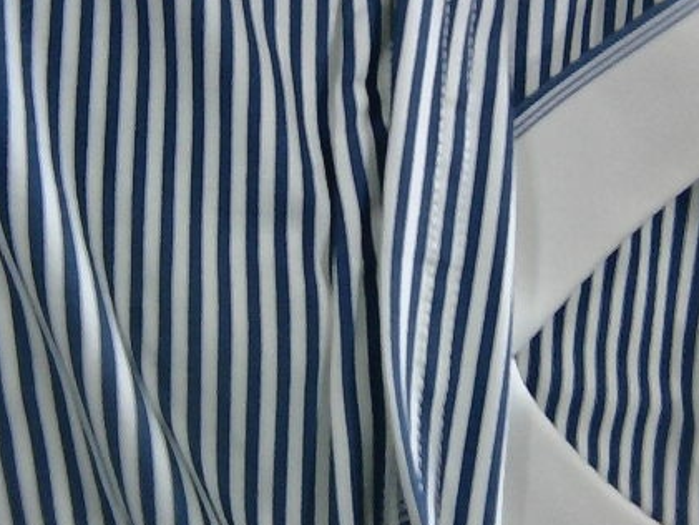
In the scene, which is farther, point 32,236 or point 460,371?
point 460,371

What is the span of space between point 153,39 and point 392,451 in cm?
10.3

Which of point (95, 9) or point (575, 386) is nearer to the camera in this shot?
point (95, 9)

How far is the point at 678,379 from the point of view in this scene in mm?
196

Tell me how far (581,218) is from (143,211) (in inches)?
3.96

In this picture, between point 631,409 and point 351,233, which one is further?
point 631,409

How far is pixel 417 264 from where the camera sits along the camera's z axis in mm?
169

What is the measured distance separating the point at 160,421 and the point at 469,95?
0.326 feet

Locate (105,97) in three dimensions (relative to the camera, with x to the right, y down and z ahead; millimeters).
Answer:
(-52, -35, 159)

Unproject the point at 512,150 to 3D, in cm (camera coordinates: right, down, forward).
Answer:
(3.7, -2.5, 17.4)

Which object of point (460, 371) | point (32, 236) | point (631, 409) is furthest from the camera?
point (631, 409)

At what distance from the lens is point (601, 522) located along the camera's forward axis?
0.19m

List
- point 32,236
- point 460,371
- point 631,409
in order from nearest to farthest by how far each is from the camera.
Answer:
point 32,236
point 460,371
point 631,409

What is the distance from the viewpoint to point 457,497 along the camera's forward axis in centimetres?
17.4

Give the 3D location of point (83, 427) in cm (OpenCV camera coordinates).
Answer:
(-5.5, 3.4, 15.9)

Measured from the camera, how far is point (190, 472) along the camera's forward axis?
0.17 metres

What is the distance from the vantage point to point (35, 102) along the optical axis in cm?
15.4

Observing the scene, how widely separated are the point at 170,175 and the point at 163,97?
0.02 meters

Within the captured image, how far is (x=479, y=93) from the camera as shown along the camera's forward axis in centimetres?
17.3

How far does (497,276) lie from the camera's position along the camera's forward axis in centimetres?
17.1

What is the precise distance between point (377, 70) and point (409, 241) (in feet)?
0.13

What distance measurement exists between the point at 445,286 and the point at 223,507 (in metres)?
0.07

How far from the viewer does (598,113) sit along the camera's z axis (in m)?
0.18
